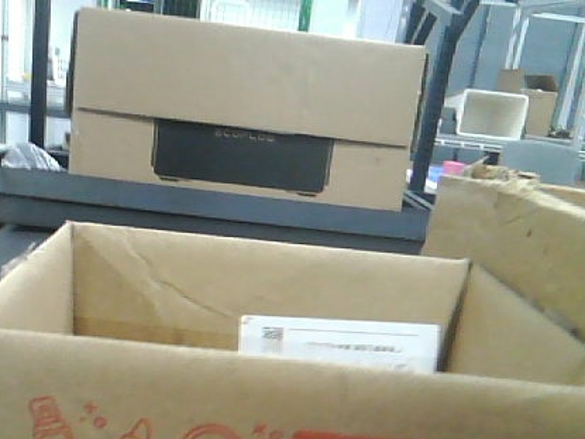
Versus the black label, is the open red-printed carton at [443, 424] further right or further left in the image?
right
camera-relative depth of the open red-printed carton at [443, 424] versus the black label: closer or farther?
closer
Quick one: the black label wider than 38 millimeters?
Yep.
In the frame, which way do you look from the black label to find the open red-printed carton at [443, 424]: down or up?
down
